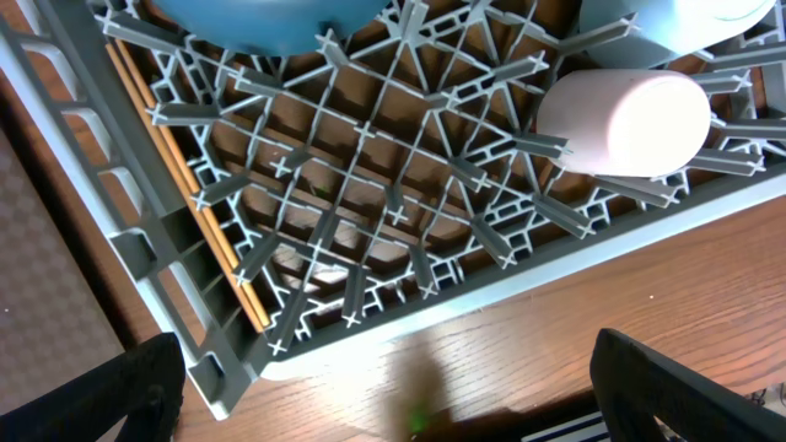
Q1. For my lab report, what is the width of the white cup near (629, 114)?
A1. 6.1 cm

